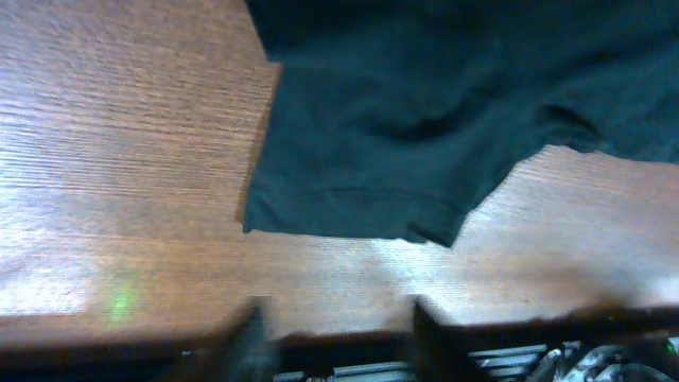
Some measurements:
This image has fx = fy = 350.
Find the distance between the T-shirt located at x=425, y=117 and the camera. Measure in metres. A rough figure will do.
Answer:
~0.16 metres.
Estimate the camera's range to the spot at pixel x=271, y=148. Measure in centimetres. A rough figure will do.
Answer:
~15 centimetres.
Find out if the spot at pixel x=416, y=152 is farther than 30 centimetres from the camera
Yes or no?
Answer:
No.
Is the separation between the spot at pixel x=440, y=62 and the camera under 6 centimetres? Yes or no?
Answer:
No.
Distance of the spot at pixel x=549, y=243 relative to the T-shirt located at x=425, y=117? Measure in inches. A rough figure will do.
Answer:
~6 inches.
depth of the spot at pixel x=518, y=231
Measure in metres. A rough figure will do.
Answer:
~0.23 metres.
